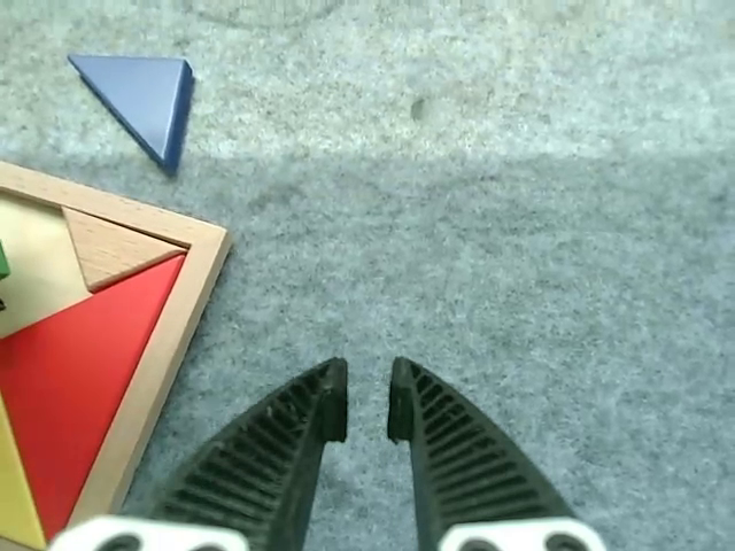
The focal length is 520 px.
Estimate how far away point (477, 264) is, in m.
0.185
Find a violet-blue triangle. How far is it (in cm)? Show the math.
Pixel: (139, 93)
Edges: (117, 119), (185, 59)
Size in the image = √((185 - 117)² + (119 - 59)²) = 91 px
Actual size ≈ 3.5 cm
Distance = focal length · actual size / size in the image = 520 · 3.5 / 91 = 20.0 cm
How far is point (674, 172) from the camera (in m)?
0.197
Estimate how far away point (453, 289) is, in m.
0.182
